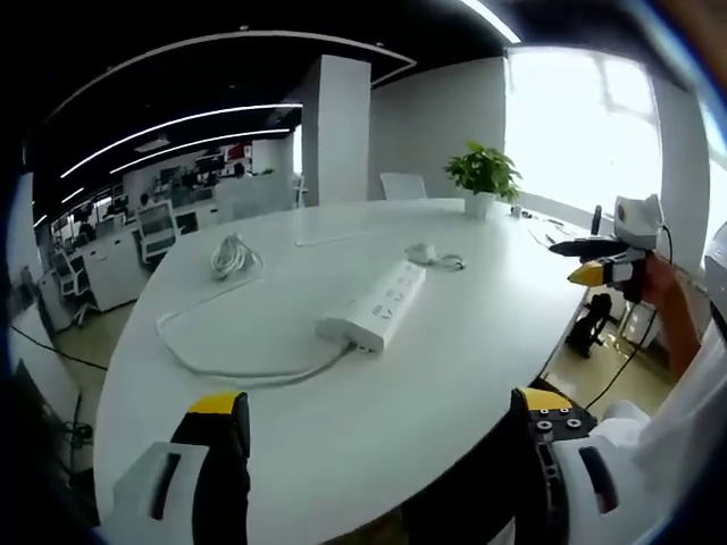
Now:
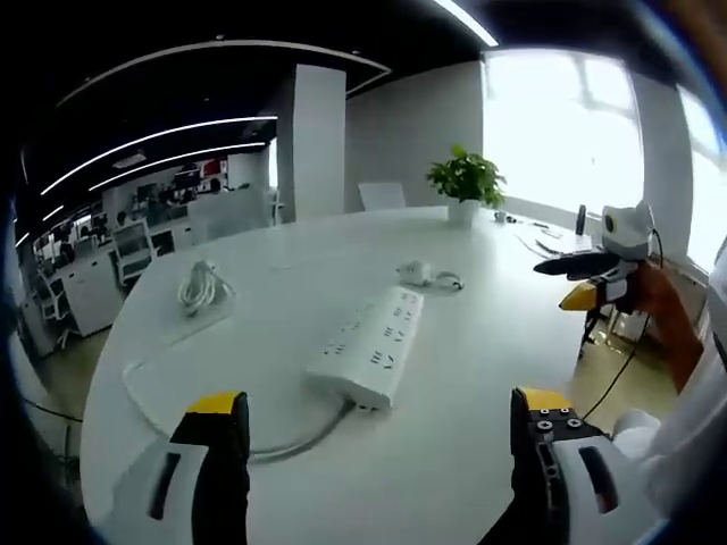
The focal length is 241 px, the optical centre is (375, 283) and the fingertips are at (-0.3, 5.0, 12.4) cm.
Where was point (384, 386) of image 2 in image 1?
[381, 331]
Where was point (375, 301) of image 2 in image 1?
[383, 272]
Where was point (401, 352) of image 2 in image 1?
[399, 308]
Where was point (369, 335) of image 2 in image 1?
[373, 295]
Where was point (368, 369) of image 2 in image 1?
[369, 317]
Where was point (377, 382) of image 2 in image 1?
[375, 327]
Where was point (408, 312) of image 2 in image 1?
[409, 280]
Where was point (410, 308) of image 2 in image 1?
[412, 277]
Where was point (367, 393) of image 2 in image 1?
[366, 334]
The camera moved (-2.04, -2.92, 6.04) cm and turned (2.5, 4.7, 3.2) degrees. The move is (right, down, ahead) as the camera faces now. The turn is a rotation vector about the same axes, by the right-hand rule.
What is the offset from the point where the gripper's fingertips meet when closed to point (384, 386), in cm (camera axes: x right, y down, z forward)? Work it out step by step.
Same point in image 1: (381, 331)
Lens distortion: too large to triangulate
Estimated depth ≈ 20.6 cm
Right of the camera ≈ 0.9 cm
Down from the camera ≈ 9.4 cm
From the fingertips = (right, down, depth) - fingertips = (0.9, 9.4, 20.6) - (-0.3, 5.0, 12.4) = (1.2, 4.4, 8.2) cm
Is that point where the fingertips would close? no
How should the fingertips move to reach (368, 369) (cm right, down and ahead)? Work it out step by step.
Same point in image 1: (369, 317)
Lens distortion: too large to triangulate
Estimated depth ≈ 21.9 cm
Right of the camera ≈ -0.6 cm
Down from the camera ≈ 8.2 cm
From the fingertips = (right, down, depth) - fingertips = (-0.6, 8.2, 21.9) - (-0.3, 5.0, 12.4) = (-0.3, 3.2, 9.5) cm
Is that point where the fingertips would close? no
